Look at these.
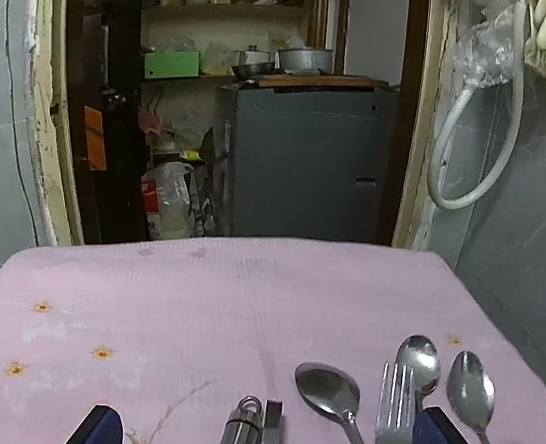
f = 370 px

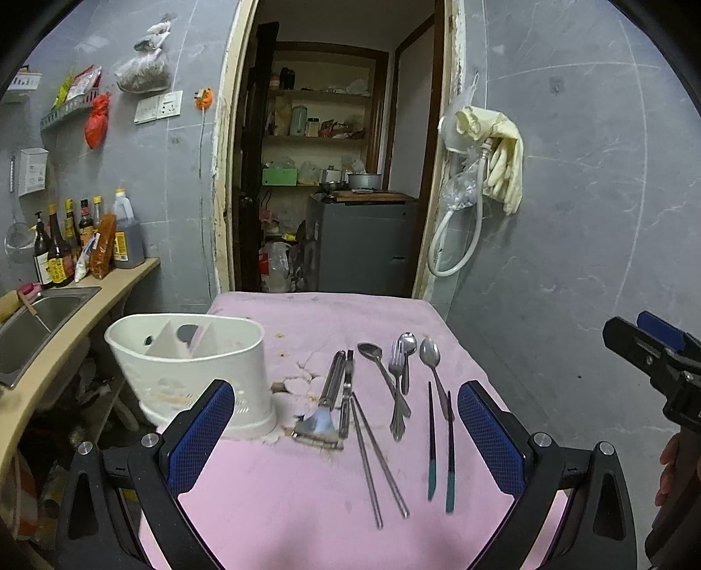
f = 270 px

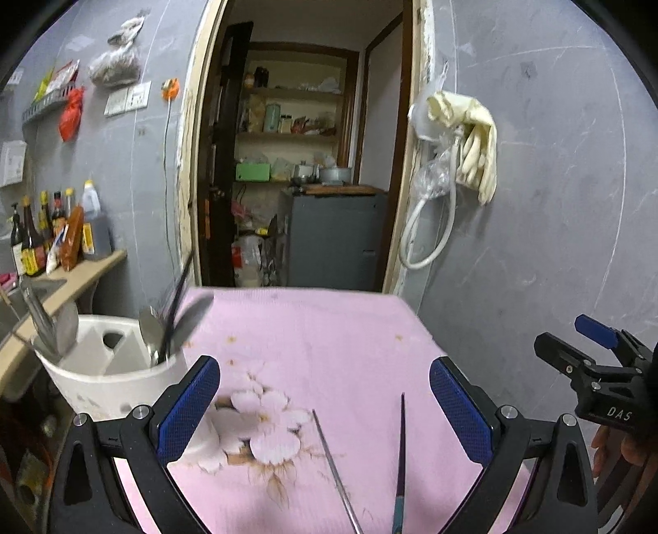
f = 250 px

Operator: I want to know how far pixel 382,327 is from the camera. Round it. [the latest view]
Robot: About 43 cm from the camera.
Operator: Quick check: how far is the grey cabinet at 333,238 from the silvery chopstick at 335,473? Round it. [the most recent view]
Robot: About 103 cm.
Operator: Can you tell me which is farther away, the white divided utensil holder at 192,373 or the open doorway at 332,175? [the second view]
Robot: It would be the open doorway.
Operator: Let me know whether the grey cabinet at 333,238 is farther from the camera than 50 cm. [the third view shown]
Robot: Yes
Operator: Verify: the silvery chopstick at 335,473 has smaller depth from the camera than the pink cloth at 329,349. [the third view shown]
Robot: Yes
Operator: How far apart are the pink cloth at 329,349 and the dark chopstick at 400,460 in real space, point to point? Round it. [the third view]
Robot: Around 19 cm, point to point.
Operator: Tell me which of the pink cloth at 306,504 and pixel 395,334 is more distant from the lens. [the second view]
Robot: pixel 395,334
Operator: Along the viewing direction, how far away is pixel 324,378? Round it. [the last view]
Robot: Its depth is about 31 cm.
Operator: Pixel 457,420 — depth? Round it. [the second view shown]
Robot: About 32 cm.
